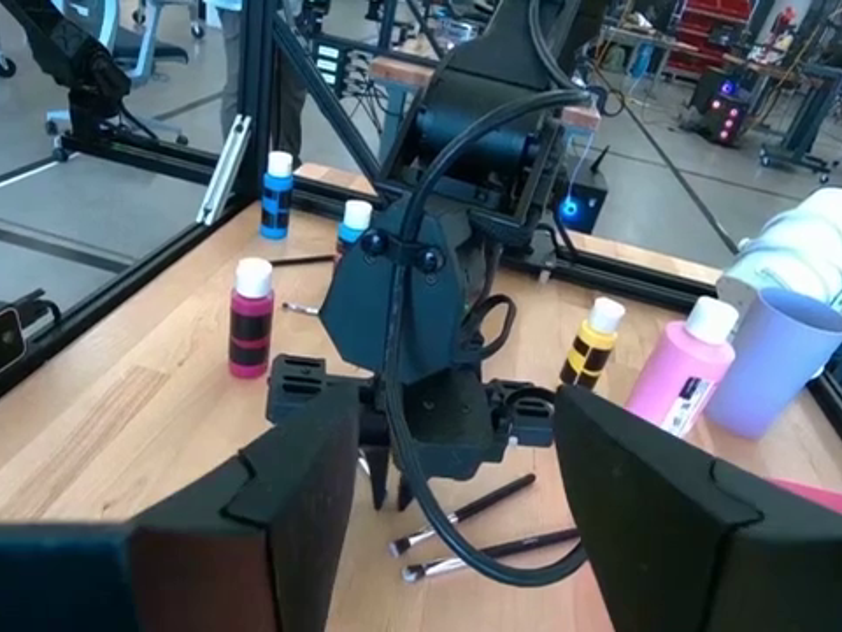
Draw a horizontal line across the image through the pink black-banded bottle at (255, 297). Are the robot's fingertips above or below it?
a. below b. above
a. below
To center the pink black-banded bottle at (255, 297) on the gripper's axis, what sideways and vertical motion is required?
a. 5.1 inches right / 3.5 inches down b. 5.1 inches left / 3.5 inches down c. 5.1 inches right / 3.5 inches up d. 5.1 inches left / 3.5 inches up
b. 5.1 inches left / 3.5 inches down
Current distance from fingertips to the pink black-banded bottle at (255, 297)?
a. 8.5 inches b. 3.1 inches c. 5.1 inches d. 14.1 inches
d. 14.1 inches
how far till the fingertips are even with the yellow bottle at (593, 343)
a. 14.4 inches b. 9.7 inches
a. 14.4 inches
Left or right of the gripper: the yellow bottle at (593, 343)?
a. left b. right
b. right
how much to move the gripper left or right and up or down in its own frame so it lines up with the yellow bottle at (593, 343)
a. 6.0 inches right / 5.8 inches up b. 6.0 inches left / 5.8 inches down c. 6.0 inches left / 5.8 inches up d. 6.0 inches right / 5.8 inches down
d. 6.0 inches right / 5.8 inches down
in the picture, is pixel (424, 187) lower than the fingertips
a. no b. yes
a. no
